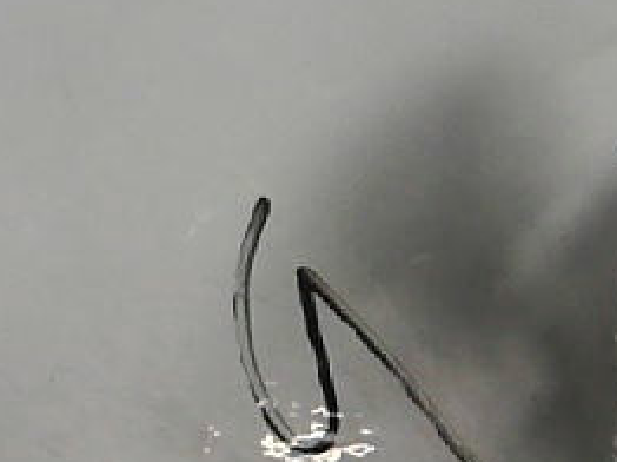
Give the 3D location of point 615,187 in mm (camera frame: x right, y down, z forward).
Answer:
(89, -13, 340)

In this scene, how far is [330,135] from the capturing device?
28.5 cm

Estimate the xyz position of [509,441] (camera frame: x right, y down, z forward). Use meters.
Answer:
(0.048, 0.050, 0.276)

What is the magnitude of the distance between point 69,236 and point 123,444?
43 mm

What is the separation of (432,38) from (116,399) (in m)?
0.148

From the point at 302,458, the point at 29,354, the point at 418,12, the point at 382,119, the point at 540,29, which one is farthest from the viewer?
the point at 540,29

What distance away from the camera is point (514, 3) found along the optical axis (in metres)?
0.350

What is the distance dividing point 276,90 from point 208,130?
0.082ft

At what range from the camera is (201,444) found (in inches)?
9.07

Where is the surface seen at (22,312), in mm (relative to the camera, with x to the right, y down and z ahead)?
(-55, 16, 221)

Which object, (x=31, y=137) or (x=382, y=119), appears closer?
(x=31, y=137)

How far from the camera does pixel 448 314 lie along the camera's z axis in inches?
11.11

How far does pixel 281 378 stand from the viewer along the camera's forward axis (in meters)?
0.247

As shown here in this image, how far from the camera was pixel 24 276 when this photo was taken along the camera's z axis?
0.737 feet

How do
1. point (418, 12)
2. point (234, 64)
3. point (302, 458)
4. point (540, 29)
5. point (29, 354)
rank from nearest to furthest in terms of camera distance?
point (29, 354) < point (302, 458) < point (234, 64) < point (418, 12) < point (540, 29)

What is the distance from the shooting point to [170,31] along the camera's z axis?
27.0cm

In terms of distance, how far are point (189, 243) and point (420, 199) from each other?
0.071 meters

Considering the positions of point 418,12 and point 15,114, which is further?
point 418,12

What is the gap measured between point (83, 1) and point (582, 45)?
0.551 ft

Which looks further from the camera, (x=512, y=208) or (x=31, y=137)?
(x=512, y=208)

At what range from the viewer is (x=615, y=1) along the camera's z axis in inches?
15.00

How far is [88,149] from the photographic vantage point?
0.803 ft

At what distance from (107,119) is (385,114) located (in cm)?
8.0
